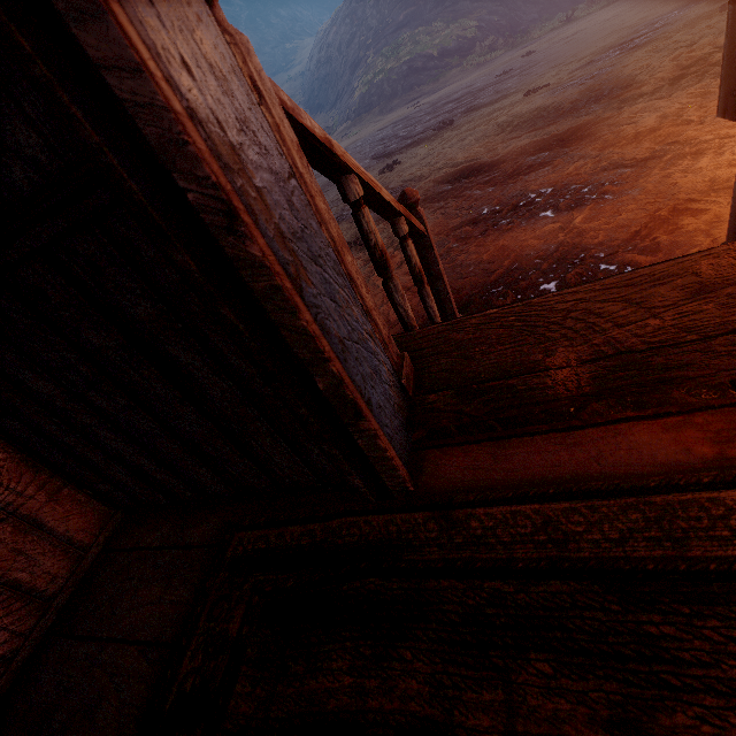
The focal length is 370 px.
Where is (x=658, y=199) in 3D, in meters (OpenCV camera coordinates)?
(2.46, -1.43, 3.12)

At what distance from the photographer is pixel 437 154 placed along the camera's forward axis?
782cm

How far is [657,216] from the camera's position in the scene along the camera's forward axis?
2.96 m

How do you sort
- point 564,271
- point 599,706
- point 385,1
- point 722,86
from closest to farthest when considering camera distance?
1. point 599,706
2. point 722,86
3. point 564,271
4. point 385,1

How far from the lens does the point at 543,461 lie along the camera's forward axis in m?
0.83

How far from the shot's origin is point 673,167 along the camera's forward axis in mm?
3408

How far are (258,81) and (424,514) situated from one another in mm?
943

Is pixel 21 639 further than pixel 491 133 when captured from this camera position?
No

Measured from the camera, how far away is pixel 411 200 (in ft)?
6.82

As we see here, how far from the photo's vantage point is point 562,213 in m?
3.66

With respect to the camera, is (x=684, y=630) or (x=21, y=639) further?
(x=21, y=639)

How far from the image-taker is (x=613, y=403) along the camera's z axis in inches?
75.4

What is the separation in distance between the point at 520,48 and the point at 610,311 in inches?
860

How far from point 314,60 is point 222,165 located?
4209cm

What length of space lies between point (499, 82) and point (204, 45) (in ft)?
48.9

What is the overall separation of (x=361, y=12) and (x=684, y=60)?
102 ft

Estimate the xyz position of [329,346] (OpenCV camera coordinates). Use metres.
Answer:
(-0.07, -0.04, 0.68)

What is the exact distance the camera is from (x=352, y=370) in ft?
2.57

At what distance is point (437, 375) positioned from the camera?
44.4 inches

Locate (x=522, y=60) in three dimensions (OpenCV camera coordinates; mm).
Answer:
(5641, -11220, 13422)

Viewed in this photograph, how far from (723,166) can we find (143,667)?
15.8 feet

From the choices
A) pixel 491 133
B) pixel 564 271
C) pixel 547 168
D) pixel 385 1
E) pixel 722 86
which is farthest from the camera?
pixel 385 1

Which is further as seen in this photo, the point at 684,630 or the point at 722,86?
the point at 722,86
